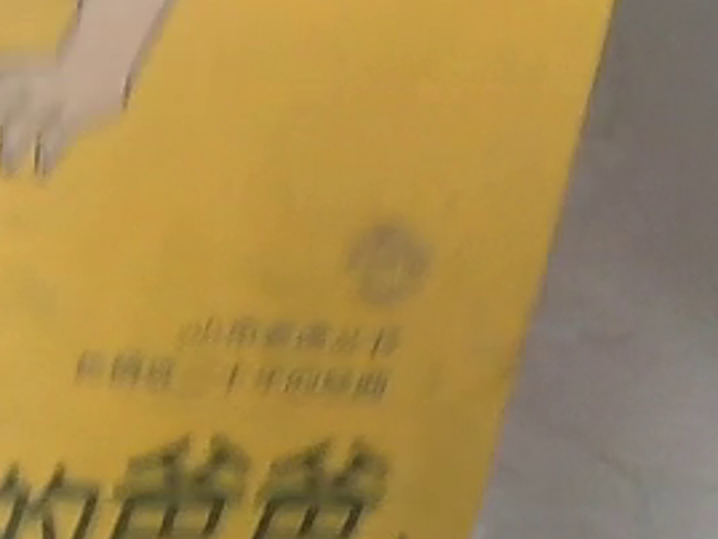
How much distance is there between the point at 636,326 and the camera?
0.197m

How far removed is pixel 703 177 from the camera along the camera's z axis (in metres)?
0.193

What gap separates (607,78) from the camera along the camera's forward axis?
0.675ft

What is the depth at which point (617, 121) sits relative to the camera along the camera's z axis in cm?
20.3

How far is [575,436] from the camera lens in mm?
202

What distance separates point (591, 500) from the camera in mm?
198

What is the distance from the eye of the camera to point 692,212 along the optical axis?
193mm

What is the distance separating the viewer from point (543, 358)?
0.680 ft
